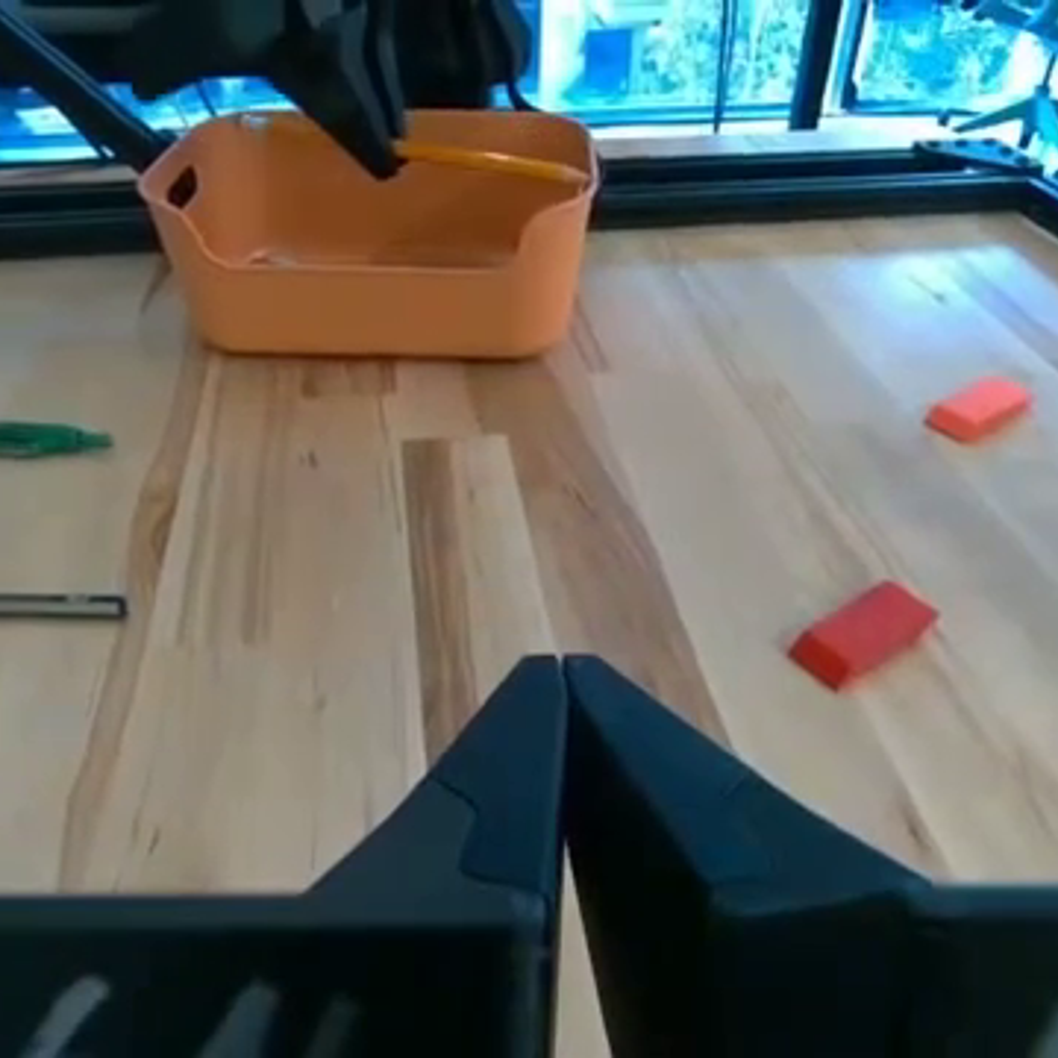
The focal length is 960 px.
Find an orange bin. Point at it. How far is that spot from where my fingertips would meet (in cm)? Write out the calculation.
Where the fingertips would meet: at (570, 692), depth ~ 10.9 cm
Orange bin: at (418, 233), depth ~ 53.3 cm
Ahead = object depth - fingertip depth = 53.3 - 10.9 = 42.4 cm
Right of the fingertips ~ -4.3 cm
Down from the fingertips ~ -18.4 cm
Straight-line distance = sqrt(ahead**2 + right**2 + down**2) = sqrt(42.4**2 + (-4.3)**2 + (-18.4)**2) = 46.4 cm
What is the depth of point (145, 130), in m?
0.54
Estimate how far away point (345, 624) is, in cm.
31.7
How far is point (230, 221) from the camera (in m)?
0.52
